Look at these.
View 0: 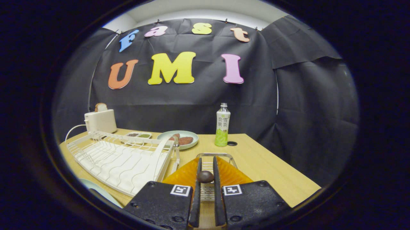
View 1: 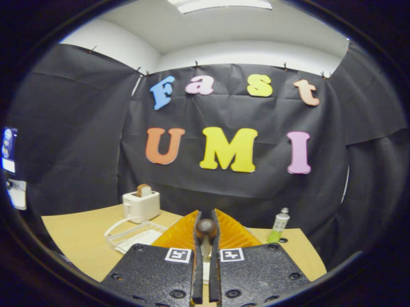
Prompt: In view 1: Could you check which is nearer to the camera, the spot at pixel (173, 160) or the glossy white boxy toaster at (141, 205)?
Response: When the spot at pixel (173, 160) and the glossy white boxy toaster at (141, 205) are compared by distance to the camera, the closer is the glossy white boxy toaster at (141, 205).

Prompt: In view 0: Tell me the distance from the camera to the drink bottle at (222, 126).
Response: The estimated depth of the drink bottle at (222, 126) from the camera is 43.3 cm.

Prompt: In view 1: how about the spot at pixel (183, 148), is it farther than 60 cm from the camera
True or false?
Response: True.

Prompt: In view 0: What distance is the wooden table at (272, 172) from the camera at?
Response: Along the camera's viewing axis, the wooden table at (272, 172) is 22.5 cm out.

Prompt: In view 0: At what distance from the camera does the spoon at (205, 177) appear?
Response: The spoon at (205, 177) lies at roughly 8.9 cm from the camera.

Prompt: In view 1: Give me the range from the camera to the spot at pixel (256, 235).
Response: Measured from the camera, the spot at pixel (256, 235) is 54.7 cm away.

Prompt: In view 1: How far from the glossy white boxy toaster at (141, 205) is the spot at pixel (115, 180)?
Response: The glossy white boxy toaster at (141, 205) lies at a distance from the spot at pixel (115, 180) of about 59.0 cm.

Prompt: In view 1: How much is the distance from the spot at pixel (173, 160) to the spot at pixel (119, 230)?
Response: The distance of the spot at pixel (173, 160) from the spot at pixel (119, 230) is about 63.0 cm.

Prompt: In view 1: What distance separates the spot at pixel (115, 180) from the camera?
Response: Measured from the camera, the spot at pixel (115, 180) is 95.8 cm away.

